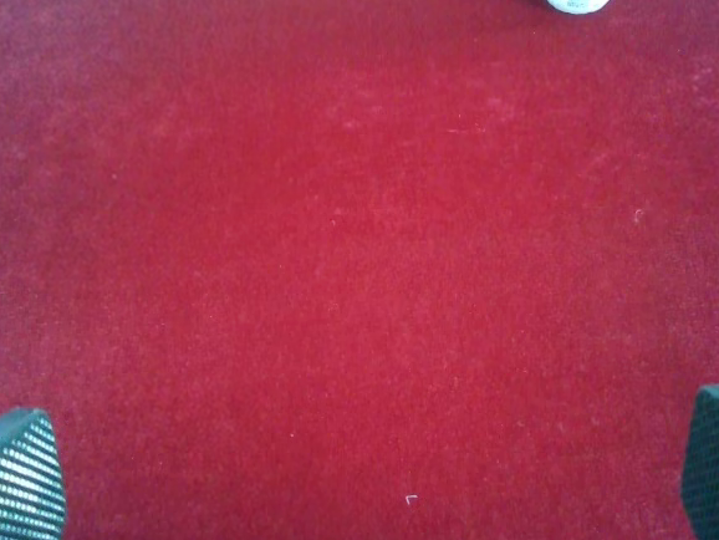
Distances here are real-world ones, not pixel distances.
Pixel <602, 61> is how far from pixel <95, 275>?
0.364 metres
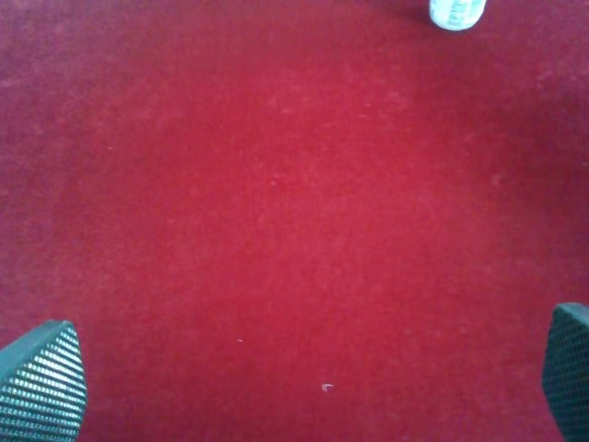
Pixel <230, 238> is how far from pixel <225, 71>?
0.184 metres
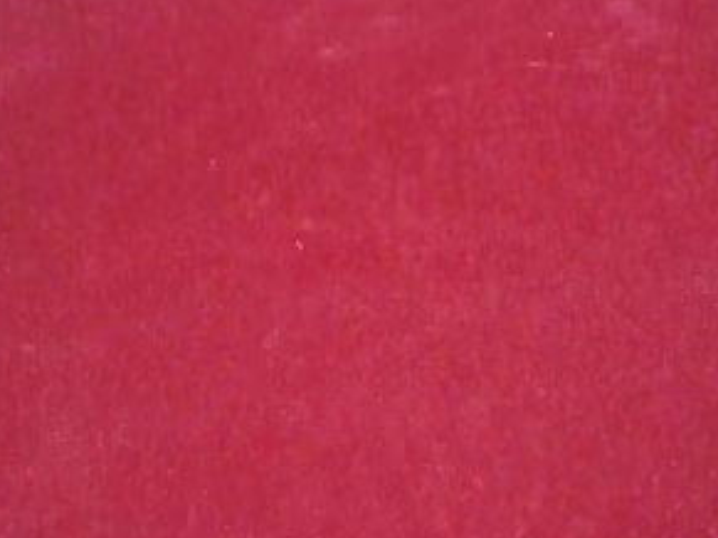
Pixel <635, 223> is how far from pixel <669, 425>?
0.071 metres
